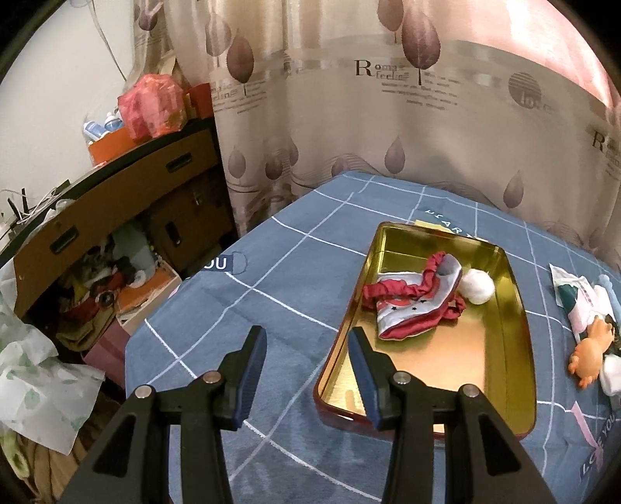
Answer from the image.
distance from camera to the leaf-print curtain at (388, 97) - 0.38 m
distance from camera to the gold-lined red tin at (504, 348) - 0.17 m
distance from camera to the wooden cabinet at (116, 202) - 0.48 m
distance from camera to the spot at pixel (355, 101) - 0.43 m
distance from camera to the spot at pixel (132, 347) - 0.22 m
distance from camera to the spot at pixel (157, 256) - 0.82 m
